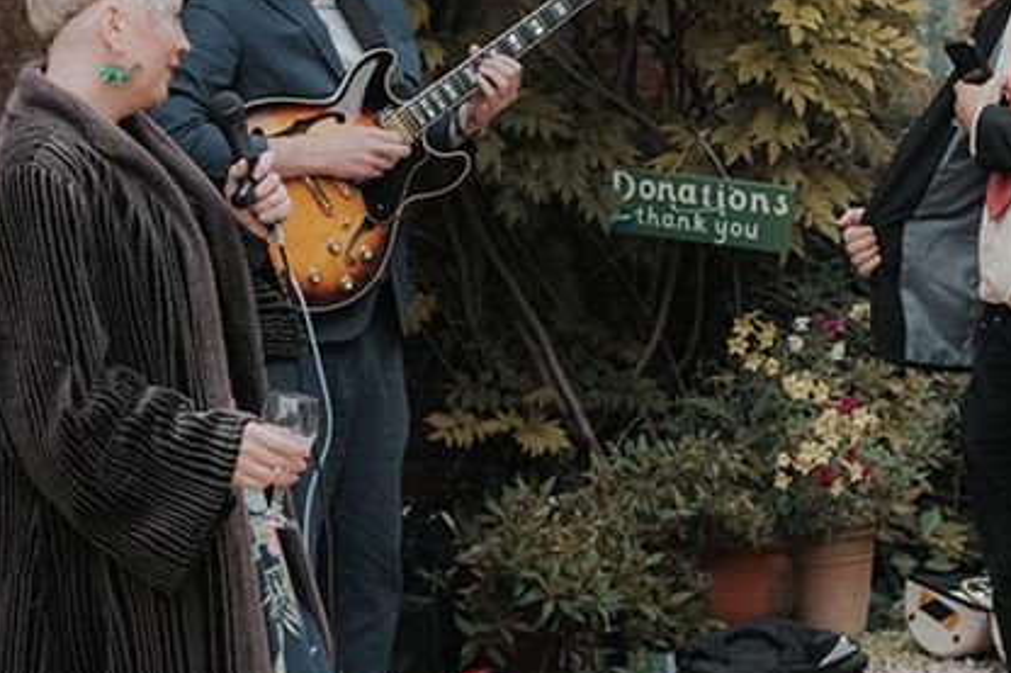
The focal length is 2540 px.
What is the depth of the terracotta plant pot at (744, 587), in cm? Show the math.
Endpoints: (705, 587), (793, 587)
Actual span ≈ 24.1 cm
Span in the image = 793 - 705 = 88 px
Depth = focal length × actual span / span in the image = 2540 × 24.1 / 88 = 695.6 cm
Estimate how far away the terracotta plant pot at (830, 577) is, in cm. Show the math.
Endpoints: (852, 531), (852, 636)
Actual span ≈ 29.6 cm
Span in the image = 636 - 531 = 105 px
Depth = focal length × actual span / span in the image = 2540 × 29.6 / 105 = 716.0 cm
